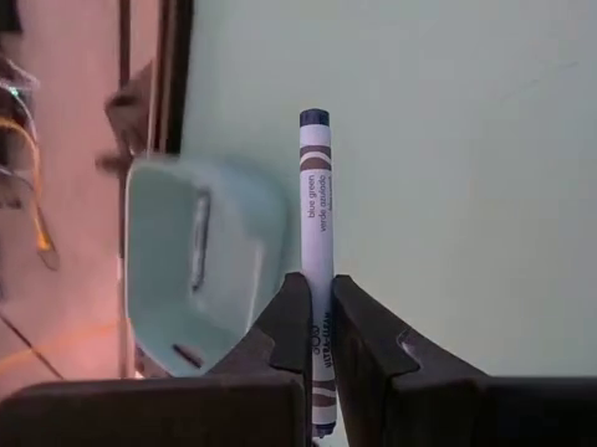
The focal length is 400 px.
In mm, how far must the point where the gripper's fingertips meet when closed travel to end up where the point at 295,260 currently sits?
156

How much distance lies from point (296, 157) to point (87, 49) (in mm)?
1453

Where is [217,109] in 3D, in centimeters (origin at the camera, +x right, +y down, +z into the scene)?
(-5.6, -7.7, 27.3)

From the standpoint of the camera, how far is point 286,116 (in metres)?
0.244

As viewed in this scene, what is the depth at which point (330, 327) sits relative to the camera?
92mm

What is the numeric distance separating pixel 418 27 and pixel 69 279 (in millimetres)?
2019

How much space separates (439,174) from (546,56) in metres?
0.065

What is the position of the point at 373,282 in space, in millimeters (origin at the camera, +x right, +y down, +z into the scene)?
(44, 35, 238)

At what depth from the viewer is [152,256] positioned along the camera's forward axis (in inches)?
11.53

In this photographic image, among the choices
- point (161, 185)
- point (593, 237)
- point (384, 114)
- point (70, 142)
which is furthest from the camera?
point (70, 142)

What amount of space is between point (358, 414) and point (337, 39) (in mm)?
196

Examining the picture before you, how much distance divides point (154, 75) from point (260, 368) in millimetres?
265

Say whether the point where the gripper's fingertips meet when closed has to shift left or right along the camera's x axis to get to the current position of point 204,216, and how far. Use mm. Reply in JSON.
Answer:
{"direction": "left", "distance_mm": 77}

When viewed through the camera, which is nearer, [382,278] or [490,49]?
[490,49]

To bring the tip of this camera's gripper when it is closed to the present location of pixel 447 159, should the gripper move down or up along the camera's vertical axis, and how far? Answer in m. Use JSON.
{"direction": "up", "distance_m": 0.052}

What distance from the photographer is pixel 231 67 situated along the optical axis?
0.848ft

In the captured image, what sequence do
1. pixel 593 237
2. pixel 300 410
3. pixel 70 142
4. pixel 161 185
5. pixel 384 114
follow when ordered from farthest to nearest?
1. pixel 70 142
2. pixel 161 185
3. pixel 384 114
4. pixel 593 237
5. pixel 300 410

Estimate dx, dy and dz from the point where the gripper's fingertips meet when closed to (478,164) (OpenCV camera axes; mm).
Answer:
(79, -48, 84)

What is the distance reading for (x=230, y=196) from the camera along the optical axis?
0.757 ft

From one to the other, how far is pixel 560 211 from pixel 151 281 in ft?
0.849

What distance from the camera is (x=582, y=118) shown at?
168mm

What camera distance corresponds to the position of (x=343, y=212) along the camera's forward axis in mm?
238

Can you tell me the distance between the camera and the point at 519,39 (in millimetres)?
174

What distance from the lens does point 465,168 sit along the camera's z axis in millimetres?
197

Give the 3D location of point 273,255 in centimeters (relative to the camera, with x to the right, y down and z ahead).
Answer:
(-1.6, 2.0, 24.9)

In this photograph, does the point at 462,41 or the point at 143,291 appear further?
the point at 143,291

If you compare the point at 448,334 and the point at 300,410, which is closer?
the point at 300,410
